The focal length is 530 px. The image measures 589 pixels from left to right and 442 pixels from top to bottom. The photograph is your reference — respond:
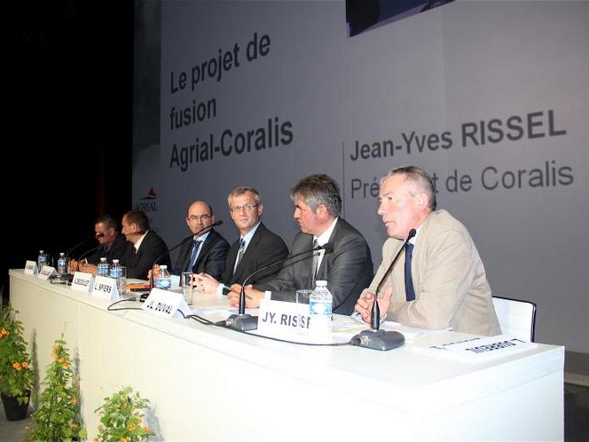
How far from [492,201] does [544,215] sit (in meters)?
0.34

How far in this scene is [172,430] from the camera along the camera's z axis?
165cm

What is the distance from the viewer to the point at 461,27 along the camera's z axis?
3.63 metres

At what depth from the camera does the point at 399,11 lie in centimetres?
401

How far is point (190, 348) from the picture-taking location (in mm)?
1593

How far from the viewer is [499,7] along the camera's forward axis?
3.46 meters

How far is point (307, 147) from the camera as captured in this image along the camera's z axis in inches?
187

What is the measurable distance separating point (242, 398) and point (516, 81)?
287 cm

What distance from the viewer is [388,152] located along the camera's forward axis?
4044mm

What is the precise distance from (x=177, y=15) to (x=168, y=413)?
19.4 feet

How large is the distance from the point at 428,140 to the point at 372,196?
2.09ft

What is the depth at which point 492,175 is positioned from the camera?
136 inches

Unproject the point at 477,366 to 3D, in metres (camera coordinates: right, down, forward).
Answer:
(0.38, 0.30, 1.11)

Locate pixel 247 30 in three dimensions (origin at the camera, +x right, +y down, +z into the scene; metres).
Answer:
(-0.49, -1.97, 5.49)

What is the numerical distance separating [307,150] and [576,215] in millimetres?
2334

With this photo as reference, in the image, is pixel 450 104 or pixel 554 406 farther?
pixel 450 104

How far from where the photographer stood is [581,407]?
2.92 metres

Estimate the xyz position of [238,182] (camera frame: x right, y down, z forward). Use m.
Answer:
(-0.59, -0.40, 5.54)

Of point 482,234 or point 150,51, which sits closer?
point 482,234

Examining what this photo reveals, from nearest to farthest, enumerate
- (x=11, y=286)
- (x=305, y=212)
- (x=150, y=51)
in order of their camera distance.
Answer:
(x=305, y=212), (x=11, y=286), (x=150, y=51)

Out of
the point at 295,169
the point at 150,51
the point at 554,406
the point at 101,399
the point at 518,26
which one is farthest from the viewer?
the point at 150,51

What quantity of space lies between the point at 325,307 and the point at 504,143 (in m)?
2.50
